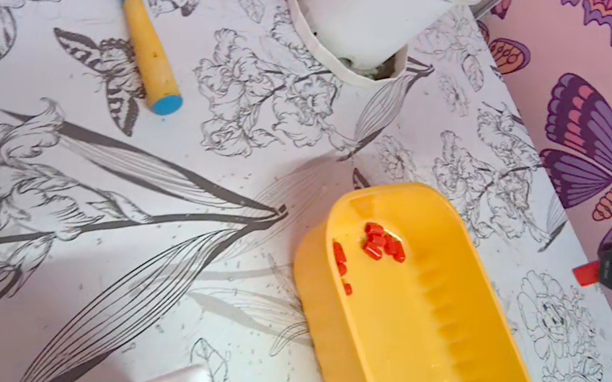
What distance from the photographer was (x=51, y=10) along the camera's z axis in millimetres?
358

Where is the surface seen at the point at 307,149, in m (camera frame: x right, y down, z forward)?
(-0.001, -0.038, 0.462)

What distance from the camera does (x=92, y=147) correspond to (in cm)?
33.9

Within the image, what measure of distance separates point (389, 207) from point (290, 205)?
0.091 m

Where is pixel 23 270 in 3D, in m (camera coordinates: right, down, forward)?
(-0.174, 0.045, 0.285)

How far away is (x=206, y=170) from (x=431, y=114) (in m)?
0.326

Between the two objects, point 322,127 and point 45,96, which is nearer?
point 45,96

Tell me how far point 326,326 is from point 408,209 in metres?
0.144

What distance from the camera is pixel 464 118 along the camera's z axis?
0.645m

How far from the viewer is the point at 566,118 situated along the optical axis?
0.745 metres

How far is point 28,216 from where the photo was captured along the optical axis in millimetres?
298

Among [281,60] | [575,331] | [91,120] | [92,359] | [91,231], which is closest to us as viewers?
[92,359]

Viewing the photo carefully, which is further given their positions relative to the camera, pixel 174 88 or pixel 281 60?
pixel 281 60

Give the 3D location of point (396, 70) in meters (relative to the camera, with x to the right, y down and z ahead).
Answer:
(0.105, -0.136, 0.583)

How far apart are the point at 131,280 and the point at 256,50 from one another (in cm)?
24.9

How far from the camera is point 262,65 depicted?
0.471 metres

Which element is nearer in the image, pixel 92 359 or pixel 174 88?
pixel 92 359

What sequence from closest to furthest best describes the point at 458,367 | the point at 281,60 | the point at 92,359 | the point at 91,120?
1. the point at 92,359
2. the point at 91,120
3. the point at 458,367
4. the point at 281,60

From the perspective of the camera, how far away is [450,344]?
1.511 feet

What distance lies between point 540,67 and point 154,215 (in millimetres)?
658

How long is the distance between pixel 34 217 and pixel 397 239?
31.4 centimetres

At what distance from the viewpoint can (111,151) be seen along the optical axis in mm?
346

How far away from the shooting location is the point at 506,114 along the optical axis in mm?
712
